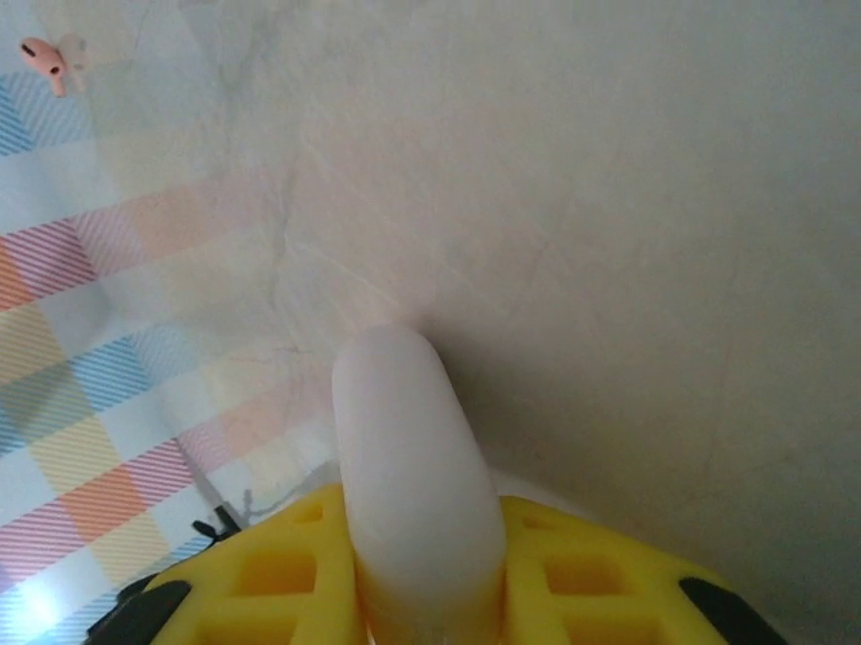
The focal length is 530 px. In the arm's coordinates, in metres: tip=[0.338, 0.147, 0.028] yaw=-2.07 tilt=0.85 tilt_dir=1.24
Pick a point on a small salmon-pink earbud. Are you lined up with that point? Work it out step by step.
Small salmon-pink earbud: pixel (43, 57)
Where the gripper would land, going straight down: (512, 461)
Error right in the image ≈ -0.317 m
Error up in the image ≈ 0.049 m
Image right, in the arm's axes = (cos(yaw), sin(yaw)) = (cos(-2.07), sin(-2.07)) = (-0.479, -0.878)
Image up, in the arm's axes = (-sin(yaw), cos(yaw)) = (0.878, -0.479)
Move = error right · image right + error up · image up = -0.317 · (-0.479, -0.878) + 0.049 · (0.878, -0.479) = (0.195, 0.255) m
New position = tip + move = (0.338, 0.147) + (0.195, 0.255) = (0.533, 0.402) m
Length of the move = √(0.195² + 0.255²) = 0.321 m
Lined up (within 0.02 m)? 0.321 ≥ 0.02, so no
